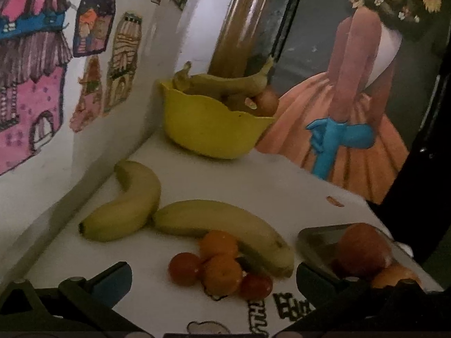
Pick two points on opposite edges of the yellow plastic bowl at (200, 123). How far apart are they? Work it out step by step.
True span ≈ 16.3 cm
Edges: (164, 110), (256, 142)
Apparent span = sqrt((256 - 164)^2 + (142 - 110)^2) = 97 px
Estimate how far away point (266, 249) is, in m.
0.228
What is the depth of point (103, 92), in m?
0.192
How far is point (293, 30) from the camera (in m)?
0.620
